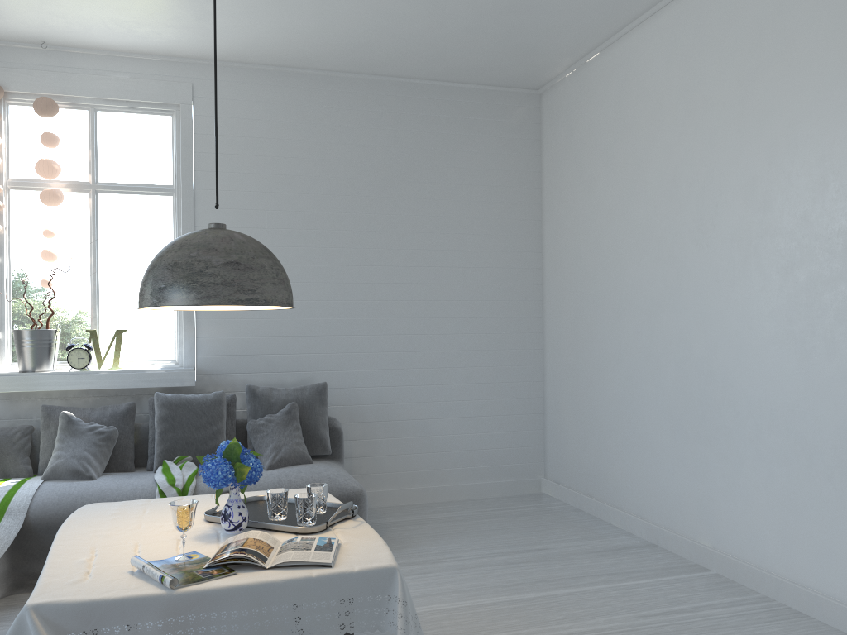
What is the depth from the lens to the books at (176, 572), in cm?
239.4
